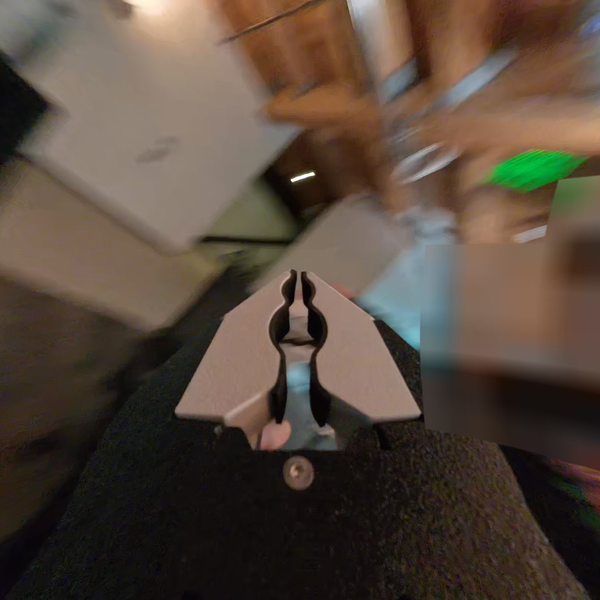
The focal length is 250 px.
Question: Which is nearer in depth, the spot at 236,22 or the spot at 202,305? Return JSON.
Answer: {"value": "spot at 202,305"}

Question: From where this photo was taken, how far away is the spot at 428,105, in feet? Return JSON.
Answer: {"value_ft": 7.2}

Question: Could you estimate how far the spot at 257,317 is from the camera, in feet? Return JSON.
Answer: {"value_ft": 0.3}

Question: Estimate how far from the lens the spot at 110,155 is. I need it in feet. Return JSON.
Answer: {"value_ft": 11.9}

Question: From where this photo was taken, how far away is the spot at 418,183, in feet? Return JSON.
Answer: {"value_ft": 11.2}

Question: Determine the distance from the spot at 110,101 to the spot at 236,22. I need it in feet. Return JSON.
Answer: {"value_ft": 6.9}

